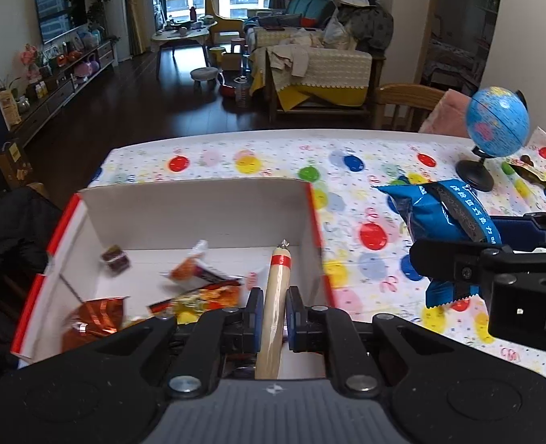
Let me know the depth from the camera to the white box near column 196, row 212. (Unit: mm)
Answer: 346 millimetres
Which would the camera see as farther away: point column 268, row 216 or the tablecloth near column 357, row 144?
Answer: the tablecloth near column 357, row 144
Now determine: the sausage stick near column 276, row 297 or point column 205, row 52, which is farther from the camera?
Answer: point column 205, row 52
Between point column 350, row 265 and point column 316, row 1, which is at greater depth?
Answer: point column 316, row 1
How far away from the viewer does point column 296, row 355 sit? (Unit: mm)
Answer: 292 millimetres
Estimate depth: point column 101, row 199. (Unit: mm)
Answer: 320 millimetres
